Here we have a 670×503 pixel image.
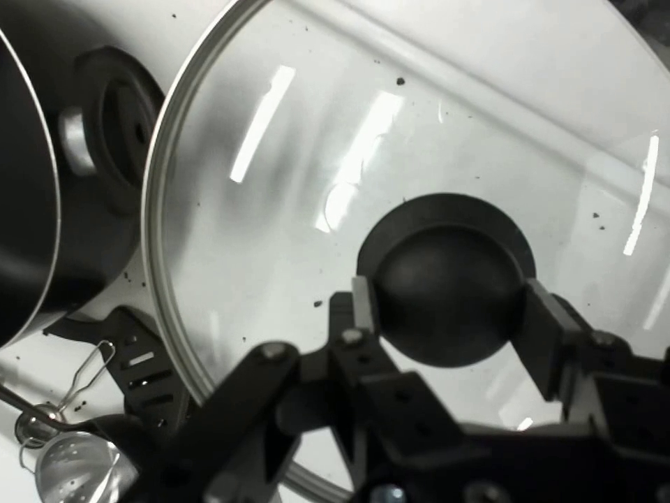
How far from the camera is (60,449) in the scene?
1.336 feet

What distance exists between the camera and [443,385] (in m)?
0.34

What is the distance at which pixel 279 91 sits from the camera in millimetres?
320

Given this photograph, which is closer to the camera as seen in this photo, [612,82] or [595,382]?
[595,382]

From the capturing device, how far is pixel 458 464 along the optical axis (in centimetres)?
7.7

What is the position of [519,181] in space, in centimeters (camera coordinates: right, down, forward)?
(10.7, -4.0, 29.5)

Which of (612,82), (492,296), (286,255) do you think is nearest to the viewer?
(492,296)

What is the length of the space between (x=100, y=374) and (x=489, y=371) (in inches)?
12.29

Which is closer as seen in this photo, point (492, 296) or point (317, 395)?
point (317, 395)

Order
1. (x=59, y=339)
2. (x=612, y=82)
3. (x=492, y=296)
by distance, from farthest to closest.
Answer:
1. (x=59, y=339)
2. (x=612, y=82)
3. (x=492, y=296)

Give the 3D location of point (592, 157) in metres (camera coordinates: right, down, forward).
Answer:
(0.143, -0.052, 0.280)

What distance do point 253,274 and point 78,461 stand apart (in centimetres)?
20.4

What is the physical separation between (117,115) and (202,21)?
10.4 cm

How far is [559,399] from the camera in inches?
5.34

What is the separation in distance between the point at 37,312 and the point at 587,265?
0.33 m

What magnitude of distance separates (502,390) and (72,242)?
0.908 feet

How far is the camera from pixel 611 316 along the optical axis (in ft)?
0.98

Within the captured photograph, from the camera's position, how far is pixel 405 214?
17.0 cm

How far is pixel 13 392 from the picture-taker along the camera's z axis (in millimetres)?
436

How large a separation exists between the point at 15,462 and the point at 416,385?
1.658 feet

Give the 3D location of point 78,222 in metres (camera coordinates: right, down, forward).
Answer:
(-0.141, -0.016, 0.286)

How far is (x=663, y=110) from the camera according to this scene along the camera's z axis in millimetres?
265

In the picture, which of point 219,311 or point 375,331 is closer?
point 375,331
